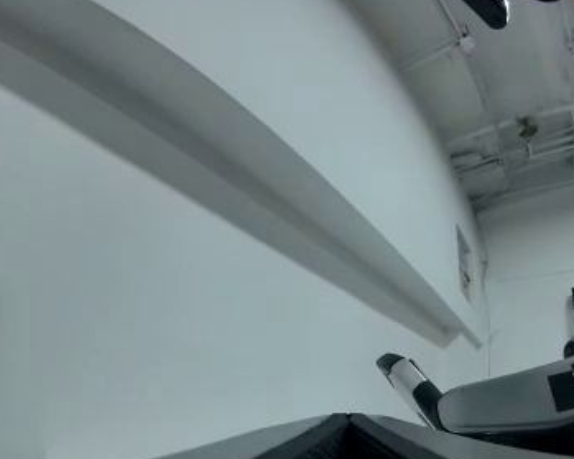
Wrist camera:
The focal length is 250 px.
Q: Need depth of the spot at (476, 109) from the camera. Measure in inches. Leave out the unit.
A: 54.2
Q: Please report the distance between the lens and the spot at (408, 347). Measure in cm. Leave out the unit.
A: 91.7
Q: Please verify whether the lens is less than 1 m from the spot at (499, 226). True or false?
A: False
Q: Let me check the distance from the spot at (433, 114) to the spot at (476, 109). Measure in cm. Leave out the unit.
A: 29.8
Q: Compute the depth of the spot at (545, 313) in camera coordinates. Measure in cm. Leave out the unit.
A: 110.4
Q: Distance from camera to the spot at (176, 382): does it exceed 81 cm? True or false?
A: False
